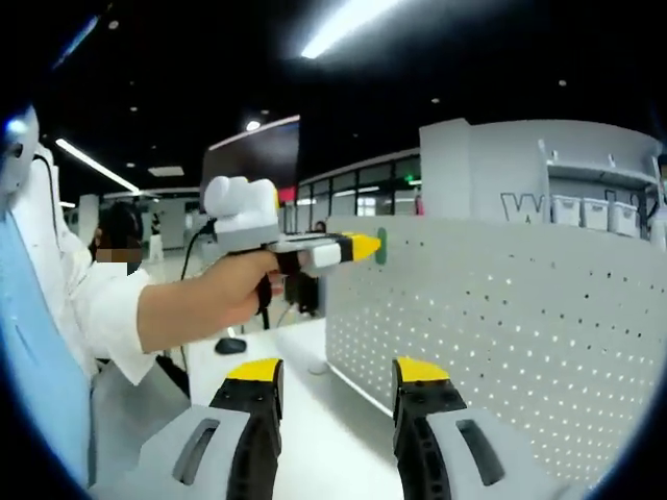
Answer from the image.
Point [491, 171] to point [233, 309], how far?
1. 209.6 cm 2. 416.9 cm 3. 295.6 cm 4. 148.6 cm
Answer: 3
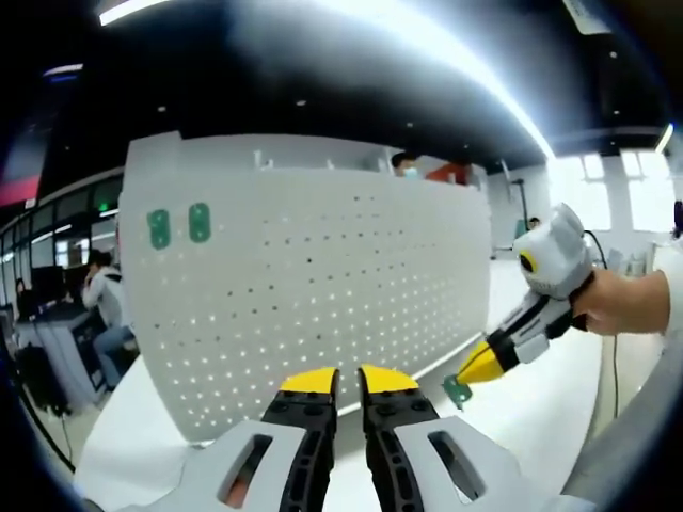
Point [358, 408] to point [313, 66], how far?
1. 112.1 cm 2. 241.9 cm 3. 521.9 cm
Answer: 2
